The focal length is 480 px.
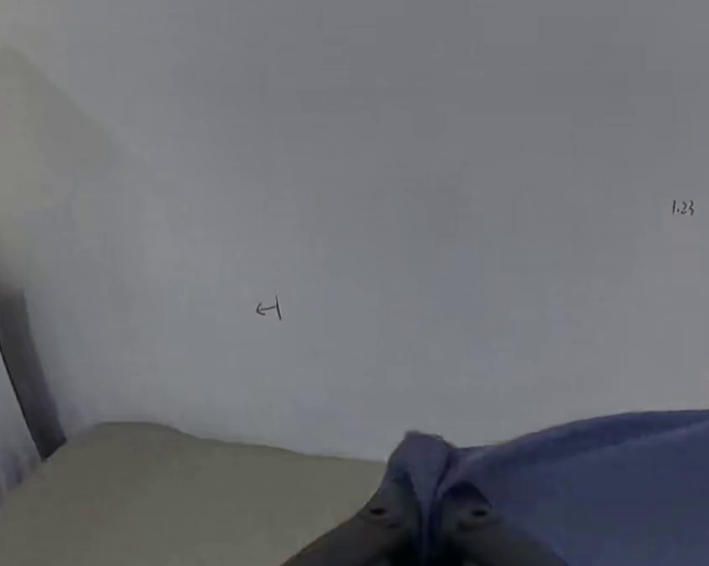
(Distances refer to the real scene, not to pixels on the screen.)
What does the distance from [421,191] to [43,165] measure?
0.734 meters

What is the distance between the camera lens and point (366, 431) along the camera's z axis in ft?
2.681

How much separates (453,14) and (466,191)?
0.822 ft

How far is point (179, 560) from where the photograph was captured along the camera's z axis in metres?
0.589

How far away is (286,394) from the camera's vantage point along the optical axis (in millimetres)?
831

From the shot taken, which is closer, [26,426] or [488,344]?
[488,344]

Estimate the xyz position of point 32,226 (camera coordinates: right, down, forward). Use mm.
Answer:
(-674, -115, 857)

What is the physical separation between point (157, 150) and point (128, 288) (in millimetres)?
264

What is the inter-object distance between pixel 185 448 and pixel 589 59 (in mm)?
938

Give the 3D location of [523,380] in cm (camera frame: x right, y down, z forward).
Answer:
(26.9, 15.9, 72.3)

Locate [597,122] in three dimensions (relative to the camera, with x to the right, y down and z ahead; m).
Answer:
(0.328, -0.226, 0.575)

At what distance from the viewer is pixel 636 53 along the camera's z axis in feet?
1.733

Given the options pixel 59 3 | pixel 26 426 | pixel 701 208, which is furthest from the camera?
pixel 26 426

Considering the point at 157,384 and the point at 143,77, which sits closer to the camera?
the point at 143,77

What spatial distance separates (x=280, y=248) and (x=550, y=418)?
0.524 m

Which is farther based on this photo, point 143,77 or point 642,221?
point 143,77

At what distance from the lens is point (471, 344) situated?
72.3 centimetres

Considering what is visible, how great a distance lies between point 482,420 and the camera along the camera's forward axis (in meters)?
0.760

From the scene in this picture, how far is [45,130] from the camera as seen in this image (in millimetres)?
783

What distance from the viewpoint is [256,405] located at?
2.805ft

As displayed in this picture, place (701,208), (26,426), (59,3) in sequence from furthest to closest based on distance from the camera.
(26,426), (59,3), (701,208)

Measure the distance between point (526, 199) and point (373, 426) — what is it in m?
0.462

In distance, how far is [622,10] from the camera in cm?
51.2
